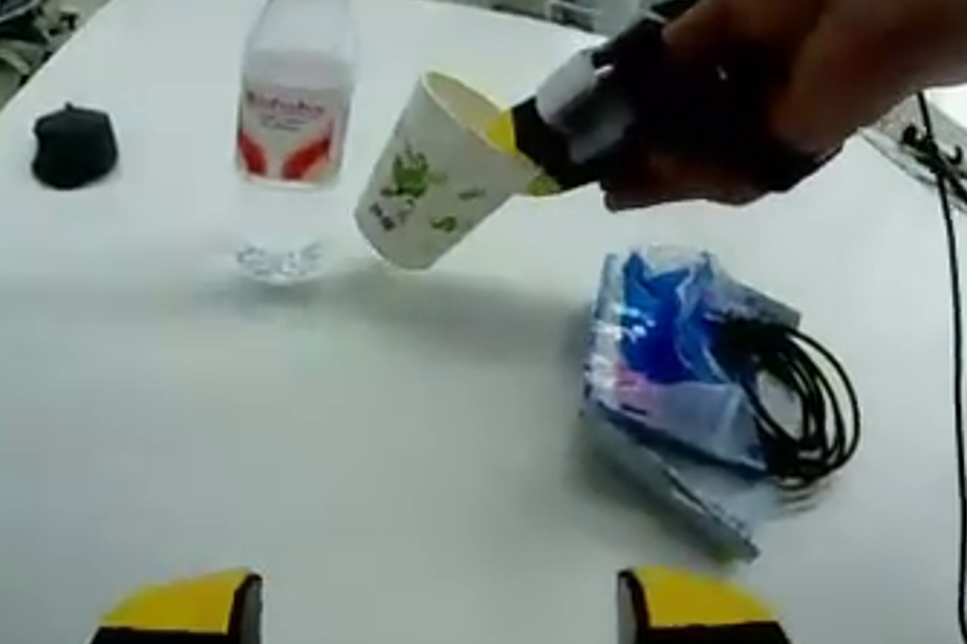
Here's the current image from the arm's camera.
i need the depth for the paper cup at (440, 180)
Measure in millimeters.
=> ~280 mm.
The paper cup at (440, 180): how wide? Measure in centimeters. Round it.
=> ~6 cm.
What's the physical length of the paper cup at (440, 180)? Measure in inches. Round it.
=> ~4 in.
